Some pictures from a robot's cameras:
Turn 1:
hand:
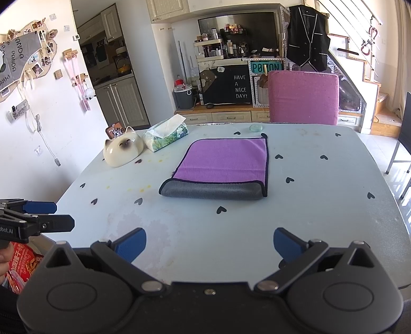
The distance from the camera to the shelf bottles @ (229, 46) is 1.94 m.
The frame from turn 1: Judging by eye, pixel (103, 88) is 2.53 m from the camera.
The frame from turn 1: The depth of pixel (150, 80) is 2.31 m.
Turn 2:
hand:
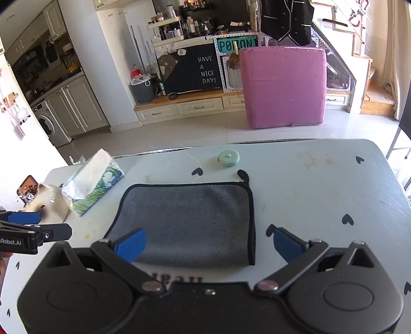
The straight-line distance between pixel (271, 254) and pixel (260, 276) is 0.04 m.
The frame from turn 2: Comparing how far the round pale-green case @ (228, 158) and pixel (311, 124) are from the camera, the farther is pixel (311, 124).
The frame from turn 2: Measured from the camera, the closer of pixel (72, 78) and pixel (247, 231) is pixel (247, 231).
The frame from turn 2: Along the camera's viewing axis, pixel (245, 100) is 1.67 m out.
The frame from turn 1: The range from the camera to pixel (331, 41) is 1.43 m.
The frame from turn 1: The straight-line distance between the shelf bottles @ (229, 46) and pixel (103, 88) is 1.91 m.
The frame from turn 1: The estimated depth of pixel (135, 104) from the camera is 2.63 m.
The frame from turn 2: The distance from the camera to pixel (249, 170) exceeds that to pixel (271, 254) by 0.15 m.
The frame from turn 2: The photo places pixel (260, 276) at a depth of 0.28 m.
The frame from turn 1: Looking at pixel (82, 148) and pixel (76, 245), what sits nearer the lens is pixel (76, 245).
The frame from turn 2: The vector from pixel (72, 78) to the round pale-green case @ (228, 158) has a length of 2.36 m.
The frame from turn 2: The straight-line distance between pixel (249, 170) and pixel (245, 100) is 1.38 m.
